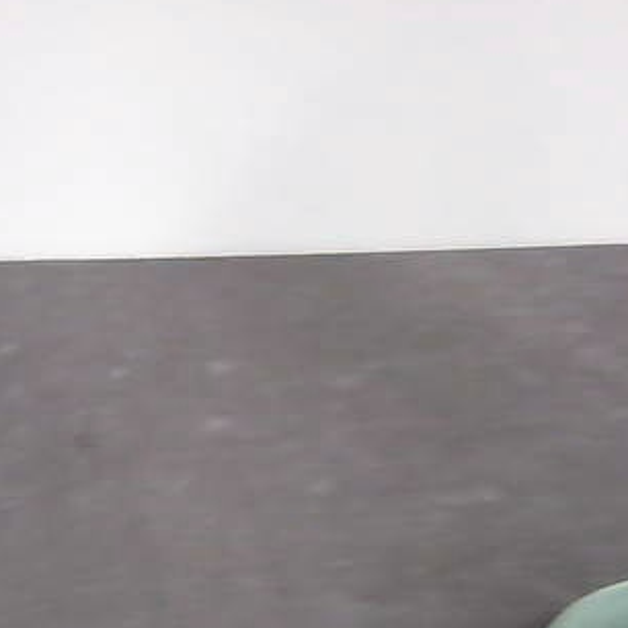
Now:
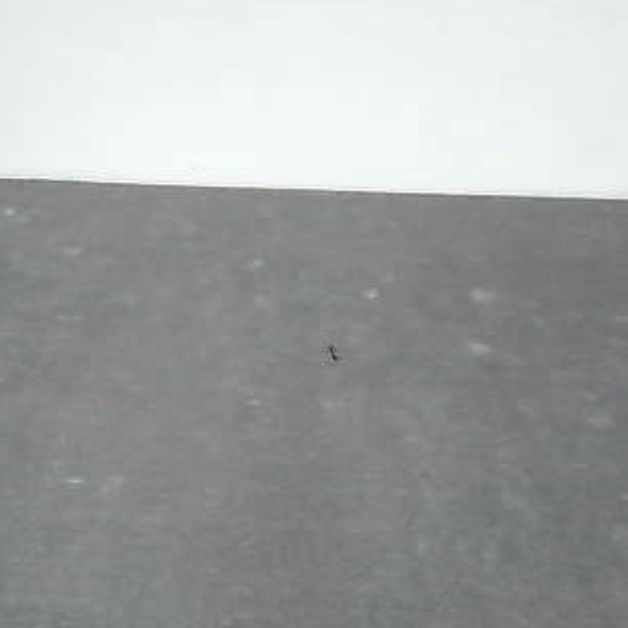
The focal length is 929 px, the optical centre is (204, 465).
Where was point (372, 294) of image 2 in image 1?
[119, 373]
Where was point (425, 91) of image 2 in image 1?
[155, 166]
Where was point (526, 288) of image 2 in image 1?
[257, 355]
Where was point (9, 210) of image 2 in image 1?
out of view
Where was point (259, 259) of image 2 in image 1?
[11, 343]
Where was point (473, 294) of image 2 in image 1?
[209, 365]
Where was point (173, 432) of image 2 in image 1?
out of view
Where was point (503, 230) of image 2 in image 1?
[237, 295]
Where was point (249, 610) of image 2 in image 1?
out of view
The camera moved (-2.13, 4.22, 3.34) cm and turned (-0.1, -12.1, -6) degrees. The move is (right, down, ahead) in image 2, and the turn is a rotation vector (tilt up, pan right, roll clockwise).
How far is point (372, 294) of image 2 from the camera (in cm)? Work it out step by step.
Match in image 1: (119, 373)
Lens distortion: small
Corrected for the turn = (119, 373) rotated by (0.1, 12.1, 6) degrees = (326, 373)
Shift in y = 373 - 294 = 79 px
Pixels from centre = 373 - 465 = -92 px
Depth = (focal length * move down - pixels from centre * move ahead) / shift = (929 * 4.22 - (-92) * 3.34) / 79 = (3920.38 - (-307.28)) / 79 = 4227.66 / 79 = 53.5 cm
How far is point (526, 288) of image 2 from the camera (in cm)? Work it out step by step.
Match in image 1: (257, 355)
Lens distortion: small
Corrected for the turn = (257, 355) rotated by (0.1, 12.1, 6) degrees = (471, 366)
Shift in y = 366 - 288 = 78 px
Pixels from centre = 366 - 465 = -99 px
Depth = (focal length * move down - pixels from centre * move ahead) / shift = (929 * 4.22 - (-99) * 3.34) / 78 = (3920.38 - (-330.66)) / 78 = 4251.04 / 78 = 54.5 cm
